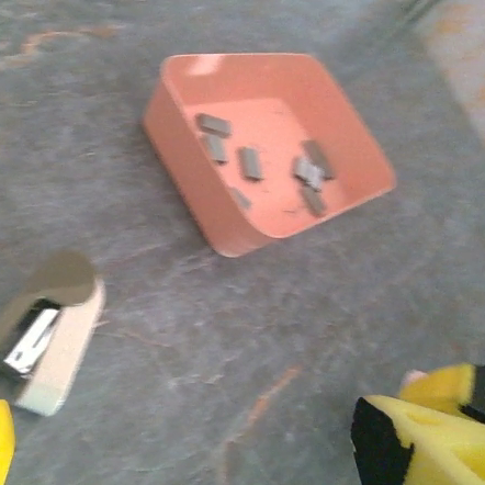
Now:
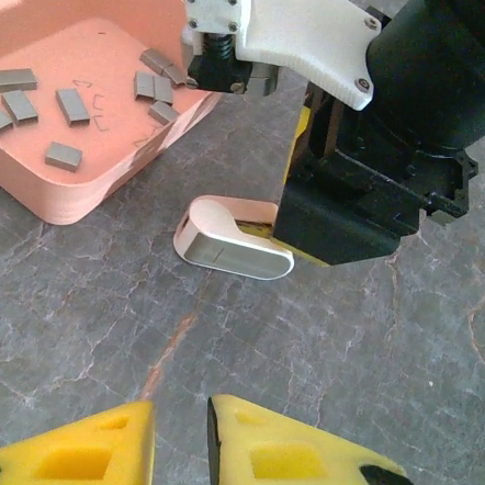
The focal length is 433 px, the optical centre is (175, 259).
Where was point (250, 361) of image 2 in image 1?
[330, 424]
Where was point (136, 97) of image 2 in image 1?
[292, 175]
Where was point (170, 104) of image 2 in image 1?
[316, 191]
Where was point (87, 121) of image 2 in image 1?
[257, 180]
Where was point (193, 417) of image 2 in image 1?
[281, 450]
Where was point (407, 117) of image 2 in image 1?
out of view
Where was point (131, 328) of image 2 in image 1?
[252, 359]
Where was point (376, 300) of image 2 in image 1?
hidden
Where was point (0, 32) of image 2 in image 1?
[218, 86]
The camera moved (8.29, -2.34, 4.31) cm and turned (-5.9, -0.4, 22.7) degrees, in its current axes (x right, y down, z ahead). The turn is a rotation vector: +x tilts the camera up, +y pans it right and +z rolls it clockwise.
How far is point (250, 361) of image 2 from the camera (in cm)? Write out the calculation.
Match in image 1: (330, 424)
Lens distortion: small
With the camera's turn undone = (330, 424) rotated by (5.9, 0.4, -22.7) degrees = (371, 306)
Disparity in x = 371 - 250 = 121 px
Pixels from centre = 371 - 175 = 196 px
Depth = (focal length * move right - pixels from centre * move ahead) / disparity = (433 * 8.29 - 196 * 4.31) / 121 = (3589.57 - 844.76) / 121 = 2744.81 / 121 = 22.7 cm
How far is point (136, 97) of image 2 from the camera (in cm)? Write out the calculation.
Match in image 1: (292, 175)
Lens distortion: small
With the camera's turn undone = (292, 175) rotated by (5.9, 0.4, -22.7) degrees = (247, 88)
Disparity in x = 247 - 136 = 111 px
Pixels from centre = 247 - 175 = 72 px
Depth = (focal length * move right - pixels from centre * move ahead) / disparity = (433 * 8.29 - 72 * 4.31) / 111 = (3589.57 - 310.32) / 111 = 3279.25 / 111 = 29.5 cm
